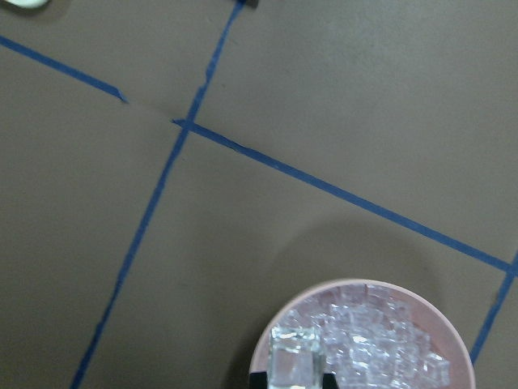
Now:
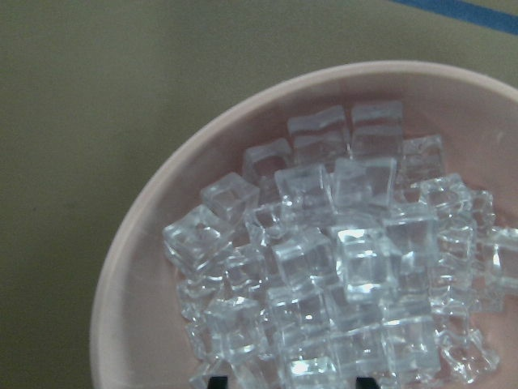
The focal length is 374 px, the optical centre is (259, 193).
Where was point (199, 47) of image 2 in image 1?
[323, 239]
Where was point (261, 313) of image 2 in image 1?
hidden
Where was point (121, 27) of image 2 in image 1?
[289, 224]
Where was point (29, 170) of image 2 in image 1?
[231, 279]
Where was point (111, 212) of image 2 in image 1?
[263, 307]
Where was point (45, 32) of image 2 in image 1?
[255, 220]
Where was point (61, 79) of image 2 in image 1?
[257, 241]
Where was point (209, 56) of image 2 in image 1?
[326, 244]
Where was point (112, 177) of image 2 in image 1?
[268, 290]
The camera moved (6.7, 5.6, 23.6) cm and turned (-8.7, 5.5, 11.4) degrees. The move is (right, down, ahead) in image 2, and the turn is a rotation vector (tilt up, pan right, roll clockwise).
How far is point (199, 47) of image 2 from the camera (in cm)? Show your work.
Same point in image 1: (323, 239)
Lens distortion: small
Without the rotation = (323, 239) rotated by (8.7, -5.5, -11.4) degrees = (289, 172)
Shift in y = 172 - 47 = 125 px
Pixels from centre = 172 - 193 = -21 px
Depth = (focal length * move down - pixels from centre * move ahead) / shift = (374 * 5.6 - (-21) * 23.6) / 125 = (2094.4 - (-495.6)) / 125 = 2590 / 125 = 20.7 cm
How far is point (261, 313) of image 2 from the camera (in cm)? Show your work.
Same point in image 1: hidden, so can't triangulate
Depth by eye ≈ 17.7 cm
